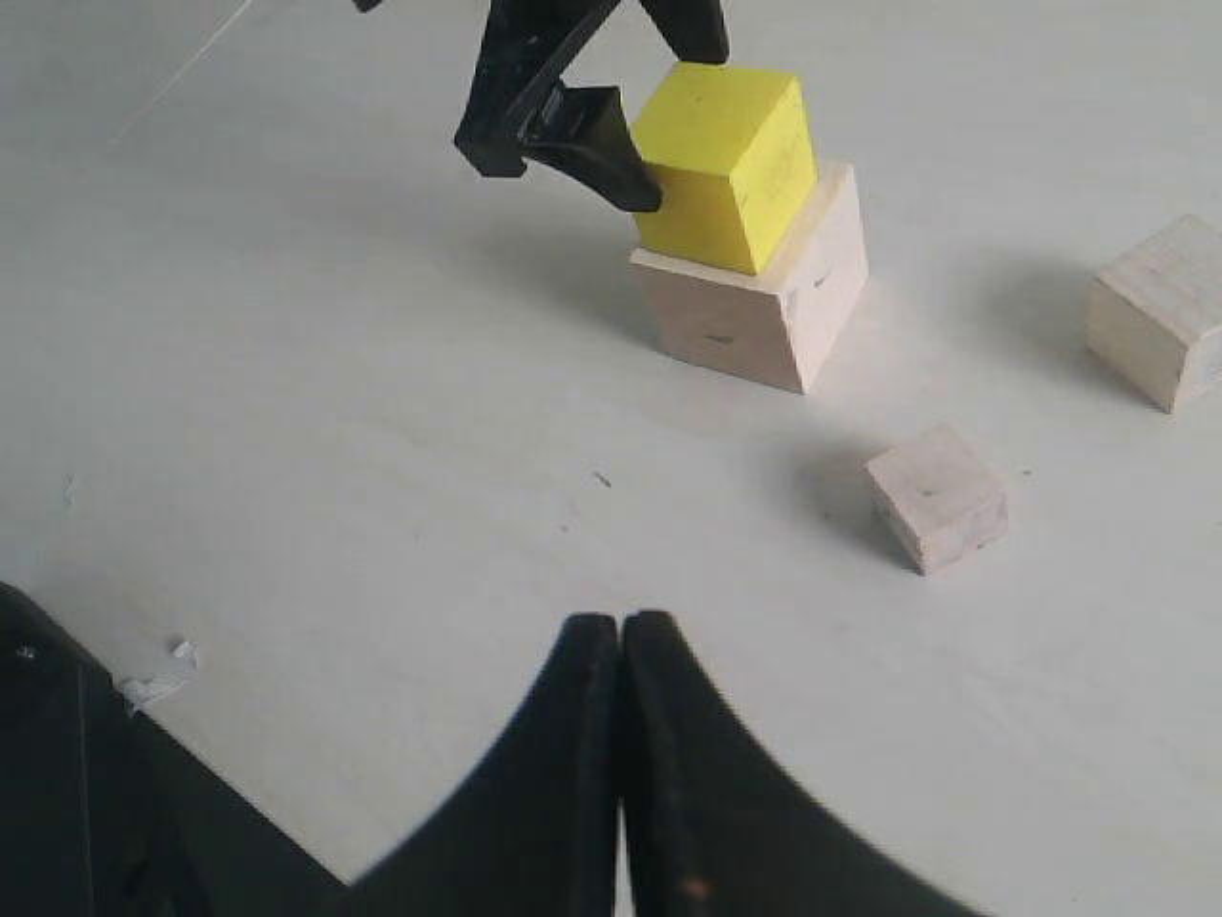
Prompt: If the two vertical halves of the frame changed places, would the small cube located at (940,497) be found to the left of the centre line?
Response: Yes.

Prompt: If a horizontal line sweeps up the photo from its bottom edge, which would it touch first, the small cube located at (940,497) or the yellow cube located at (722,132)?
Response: The small cube.

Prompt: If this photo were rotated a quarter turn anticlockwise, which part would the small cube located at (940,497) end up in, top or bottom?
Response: Top.

